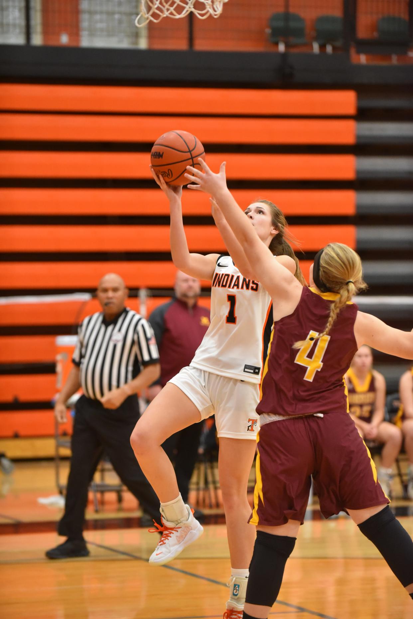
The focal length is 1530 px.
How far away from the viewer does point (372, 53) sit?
786 inches

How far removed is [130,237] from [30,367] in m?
2.05

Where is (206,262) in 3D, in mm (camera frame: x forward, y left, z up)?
(7496, -1, 228)

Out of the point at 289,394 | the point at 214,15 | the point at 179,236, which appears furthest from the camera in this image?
the point at 214,15

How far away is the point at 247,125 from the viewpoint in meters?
19.6

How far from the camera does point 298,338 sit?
568 centimetres

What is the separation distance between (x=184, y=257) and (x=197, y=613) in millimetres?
1723

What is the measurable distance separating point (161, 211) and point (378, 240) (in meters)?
2.97

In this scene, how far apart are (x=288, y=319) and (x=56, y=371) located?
40.9 ft

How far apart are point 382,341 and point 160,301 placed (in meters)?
13.2

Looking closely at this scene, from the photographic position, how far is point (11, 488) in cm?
1562

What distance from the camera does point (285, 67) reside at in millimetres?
19125

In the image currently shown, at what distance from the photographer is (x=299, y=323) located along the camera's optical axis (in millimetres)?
5703

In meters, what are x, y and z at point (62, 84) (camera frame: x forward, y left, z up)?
(19.06, 1.80, 2.81)

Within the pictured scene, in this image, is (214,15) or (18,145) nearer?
(214,15)

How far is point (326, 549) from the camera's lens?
1037 cm

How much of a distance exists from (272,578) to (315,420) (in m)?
0.61

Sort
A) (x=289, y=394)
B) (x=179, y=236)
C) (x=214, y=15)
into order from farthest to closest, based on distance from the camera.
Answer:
(x=214, y=15) → (x=179, y=236) → (x=289, y=394)

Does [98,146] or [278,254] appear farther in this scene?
[98,146]

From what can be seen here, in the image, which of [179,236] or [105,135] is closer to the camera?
[179,236]

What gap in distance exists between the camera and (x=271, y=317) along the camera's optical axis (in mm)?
7023

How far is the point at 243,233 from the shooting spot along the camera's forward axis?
225 inches

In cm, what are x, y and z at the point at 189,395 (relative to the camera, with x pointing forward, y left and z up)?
(691, 8, -39)
